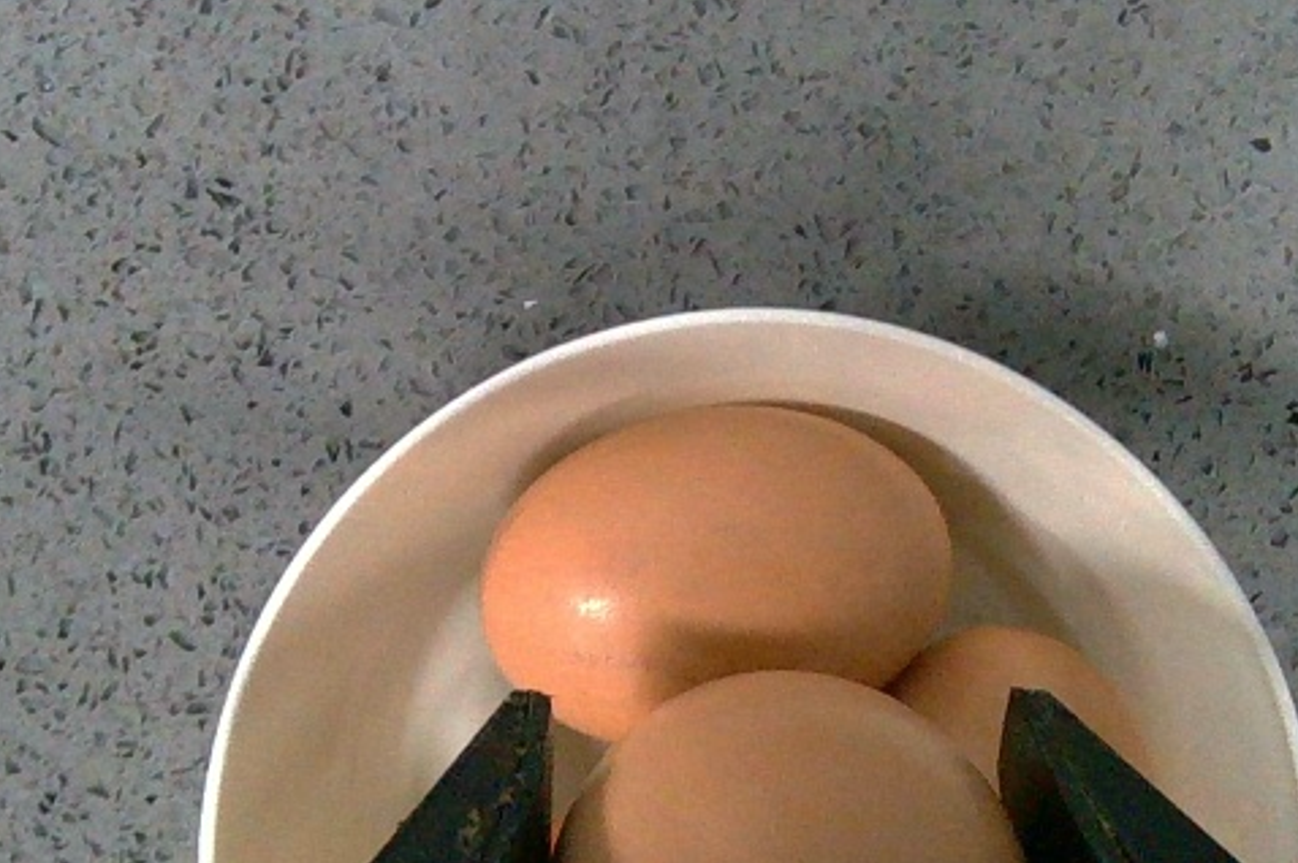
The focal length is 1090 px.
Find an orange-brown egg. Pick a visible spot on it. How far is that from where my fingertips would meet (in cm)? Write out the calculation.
Where the fingertips would meet: at (749, 730), depth ≈ 10.0 cm
Orange-brown egg: at (707, 544), depth ≈ 11.9 cm
Forward = object depth - fingertip depth = 11.9 - 10.0 = 1.9 cm
Right of the fingertips ≈ -0.3 cm
Down from the fingertips ≈ -1.6 cm
Straight-line distance = √(forward² + right² + down²) = √(1.9² + (-0.3)² + (-1.6)²) = 2.5 cm
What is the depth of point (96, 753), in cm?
15.8
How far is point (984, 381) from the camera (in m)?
0.116
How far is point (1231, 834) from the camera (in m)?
0.119
